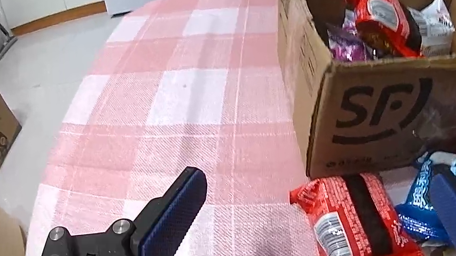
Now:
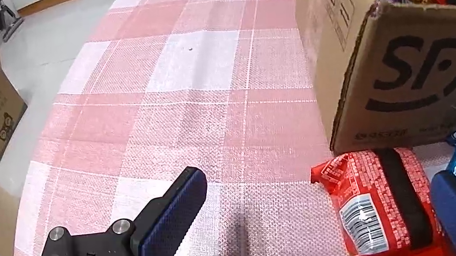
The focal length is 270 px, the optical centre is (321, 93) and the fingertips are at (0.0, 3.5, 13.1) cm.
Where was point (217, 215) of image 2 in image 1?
[212, 231]
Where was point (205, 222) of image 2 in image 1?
[202, 237]
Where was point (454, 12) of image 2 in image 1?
[398, 64]
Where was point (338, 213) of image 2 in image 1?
[313, 228]
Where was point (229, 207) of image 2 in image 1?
[222, 224]
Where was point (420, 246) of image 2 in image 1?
[381, 255]
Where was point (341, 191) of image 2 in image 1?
[315, 210]
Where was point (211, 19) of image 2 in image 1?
[202, 57]
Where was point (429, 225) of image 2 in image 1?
[389, 238]
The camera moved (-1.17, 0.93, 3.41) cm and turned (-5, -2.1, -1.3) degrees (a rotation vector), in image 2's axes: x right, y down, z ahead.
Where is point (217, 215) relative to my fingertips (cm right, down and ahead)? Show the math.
Match in image 1: (212, 231)
Lens distortion: too large to triangulate
Estimated depth ≈ 15.5 cm
Right of the camera ≈ -6.8 cm
Down from the camera ≈ 8.0 cm
Offset = (right, down, depth) - fingertips = (-6.8, 8.0, 15.5) - (0.0, 3.5, 13.1) = (-6.8, 4.5, 2.4) cm
Would the fingertips close on that exact spot? no
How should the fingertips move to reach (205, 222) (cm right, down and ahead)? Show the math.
Match in image 1: (202, 237)
Lens distortion: too large to triangulate
Estimated depth ≈ 15.1 cm
Right of the camera ≈ -7.6 cm
Down from the camera ≈ 8.5 cm
Offset = (right, down, depth) - fingertips = (-7.6, 8.5, 15.1) - (0.0, 3.5, 13.1) = (-7.6, 5.0, 2.0) cm
Would the fingertips close on that exact spot? no
